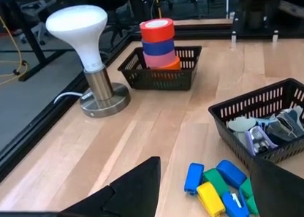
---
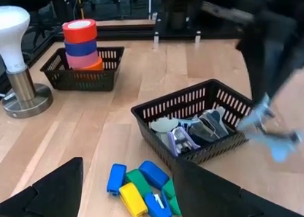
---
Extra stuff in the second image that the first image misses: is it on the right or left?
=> right
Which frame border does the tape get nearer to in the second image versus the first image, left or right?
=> left
